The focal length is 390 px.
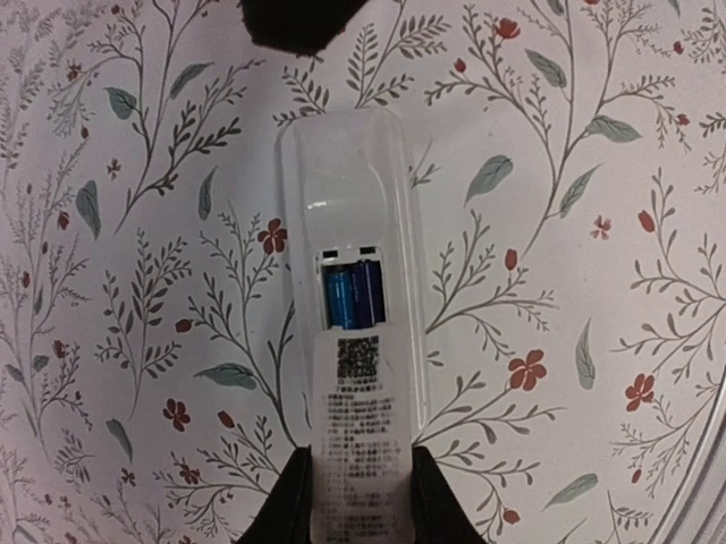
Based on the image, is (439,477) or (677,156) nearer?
(439,477)

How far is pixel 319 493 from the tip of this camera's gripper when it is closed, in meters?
0.017

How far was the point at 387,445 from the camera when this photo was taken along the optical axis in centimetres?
8.2

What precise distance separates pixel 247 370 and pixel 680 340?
8.14 inches

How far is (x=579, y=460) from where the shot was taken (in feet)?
0.485

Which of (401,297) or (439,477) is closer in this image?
(439,477)

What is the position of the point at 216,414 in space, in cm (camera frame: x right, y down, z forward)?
(-6.9, 7.2, 16.9)

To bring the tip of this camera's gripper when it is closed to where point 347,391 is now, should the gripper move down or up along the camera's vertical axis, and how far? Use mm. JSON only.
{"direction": "up", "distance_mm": 22}

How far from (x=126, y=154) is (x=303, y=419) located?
0.160 meters

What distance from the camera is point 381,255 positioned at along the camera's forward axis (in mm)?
136

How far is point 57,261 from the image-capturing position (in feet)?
0.594

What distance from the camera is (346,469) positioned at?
0.263ft

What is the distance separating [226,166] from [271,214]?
0.107 feet

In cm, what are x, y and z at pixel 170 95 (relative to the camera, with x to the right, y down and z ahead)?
(-9.6, -8.7, 16.8)

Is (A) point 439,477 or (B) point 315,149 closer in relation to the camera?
(A) point 439,477

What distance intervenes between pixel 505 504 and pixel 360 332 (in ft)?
0.434

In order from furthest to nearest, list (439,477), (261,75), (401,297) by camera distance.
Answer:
(261,75)
(401,297)
(439,477)

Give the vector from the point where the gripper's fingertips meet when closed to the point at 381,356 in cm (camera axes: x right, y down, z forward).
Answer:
(0.5, -3.0, 0.1)

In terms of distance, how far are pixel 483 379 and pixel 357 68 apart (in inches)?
5.72

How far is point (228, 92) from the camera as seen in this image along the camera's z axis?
0.538ft

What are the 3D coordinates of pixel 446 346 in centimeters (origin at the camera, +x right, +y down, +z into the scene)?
(3.6, 3.3, 15.5)

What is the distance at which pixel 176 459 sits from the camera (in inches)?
6.85

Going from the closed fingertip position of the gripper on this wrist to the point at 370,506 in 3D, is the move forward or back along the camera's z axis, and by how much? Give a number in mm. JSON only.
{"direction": "back", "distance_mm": 18}

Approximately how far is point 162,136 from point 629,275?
0.754 feet

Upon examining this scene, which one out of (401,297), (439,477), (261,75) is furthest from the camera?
(261,75)

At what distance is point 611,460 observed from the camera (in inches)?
5.73

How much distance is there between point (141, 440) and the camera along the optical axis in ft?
0.580
